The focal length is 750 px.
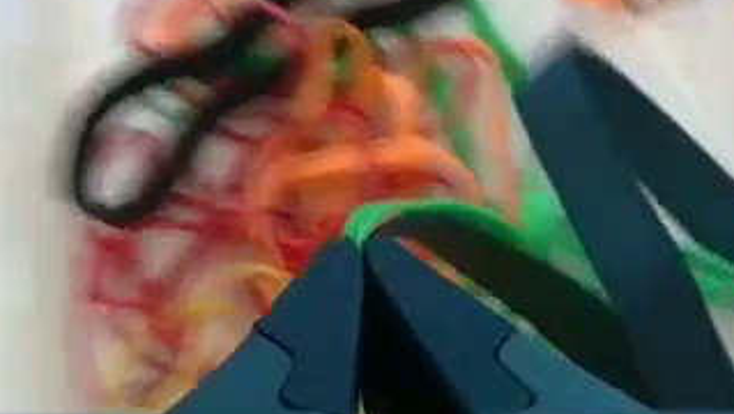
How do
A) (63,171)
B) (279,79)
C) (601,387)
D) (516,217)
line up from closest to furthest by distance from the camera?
1. (601,387)
2. (516,217)
3. (279,79)
4. (63,171)

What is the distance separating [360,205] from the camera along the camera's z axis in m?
0.194

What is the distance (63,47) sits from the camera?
0.275m

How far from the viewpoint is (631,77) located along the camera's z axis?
0.203 metres

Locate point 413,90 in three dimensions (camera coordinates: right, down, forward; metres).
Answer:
(0.012, -0.032, 0.206)

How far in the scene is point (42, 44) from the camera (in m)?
0.279

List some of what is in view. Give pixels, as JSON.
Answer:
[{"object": "wide black band", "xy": [640, 249]}, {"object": "green band", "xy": [449, 210]}]

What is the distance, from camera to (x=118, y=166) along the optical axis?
23.9 centimetres

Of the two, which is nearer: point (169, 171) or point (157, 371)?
point (157, 371)

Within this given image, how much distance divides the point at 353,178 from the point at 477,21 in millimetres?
62

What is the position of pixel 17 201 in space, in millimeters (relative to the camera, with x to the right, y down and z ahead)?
(-122, -2, 249)

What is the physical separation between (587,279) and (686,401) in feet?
0.106

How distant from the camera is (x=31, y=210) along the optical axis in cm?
24.6

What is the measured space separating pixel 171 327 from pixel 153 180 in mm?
46

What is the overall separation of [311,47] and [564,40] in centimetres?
7.2

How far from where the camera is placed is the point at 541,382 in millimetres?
67

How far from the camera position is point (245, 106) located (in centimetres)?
22.5

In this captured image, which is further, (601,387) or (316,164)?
(316,164)
